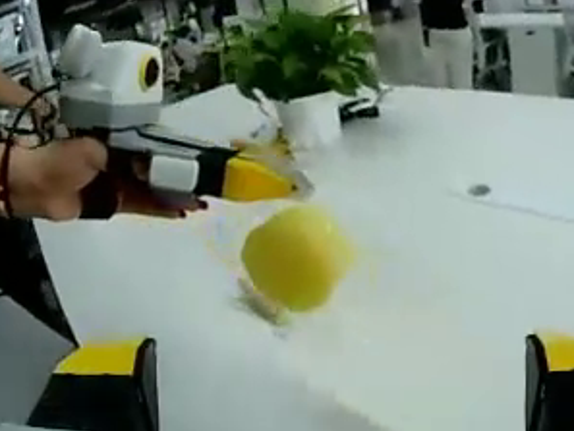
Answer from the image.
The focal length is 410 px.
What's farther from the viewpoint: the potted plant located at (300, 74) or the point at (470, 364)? The potted plant located at (300, 74).
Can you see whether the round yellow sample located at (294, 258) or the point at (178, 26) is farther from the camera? The point at (178, 26).
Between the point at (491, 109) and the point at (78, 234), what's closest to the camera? The point at (78, 234).
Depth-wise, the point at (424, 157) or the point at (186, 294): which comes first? The point at (186, 294).
